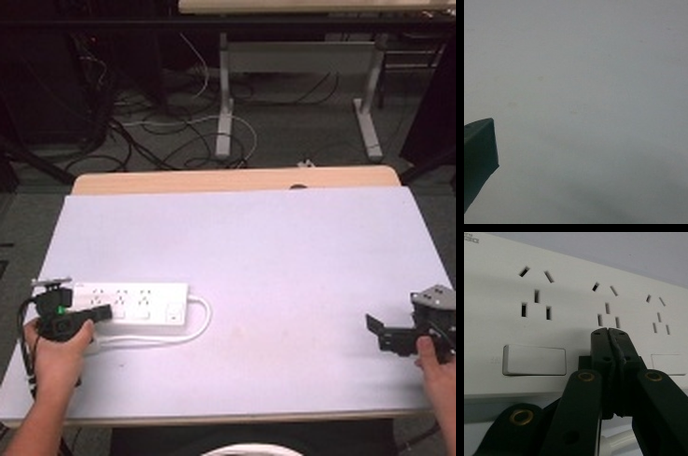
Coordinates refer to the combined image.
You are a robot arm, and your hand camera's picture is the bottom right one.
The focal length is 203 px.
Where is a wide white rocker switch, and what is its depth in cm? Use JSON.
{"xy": [533, 360], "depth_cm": 9.8}
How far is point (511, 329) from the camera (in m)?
0.099
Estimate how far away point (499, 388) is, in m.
0.089
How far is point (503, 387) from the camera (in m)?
0.089
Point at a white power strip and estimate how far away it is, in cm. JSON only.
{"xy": [489, 325], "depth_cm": 9.5}
